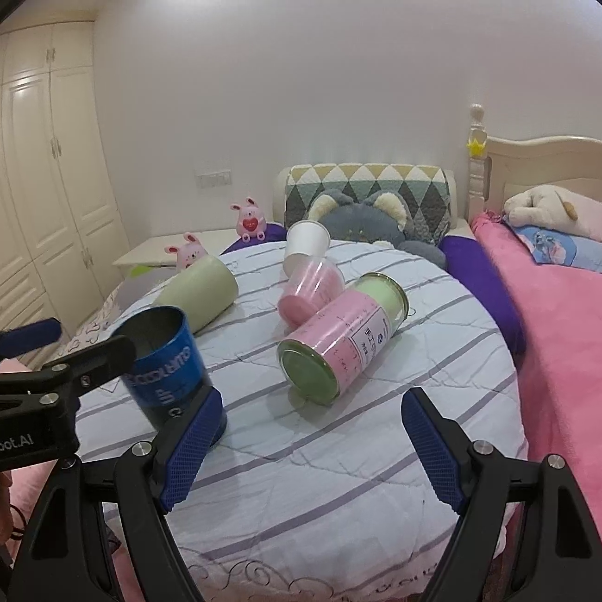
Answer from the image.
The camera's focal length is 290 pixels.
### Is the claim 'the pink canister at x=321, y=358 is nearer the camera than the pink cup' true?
Yes

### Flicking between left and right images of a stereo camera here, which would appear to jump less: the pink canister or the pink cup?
The pink cup

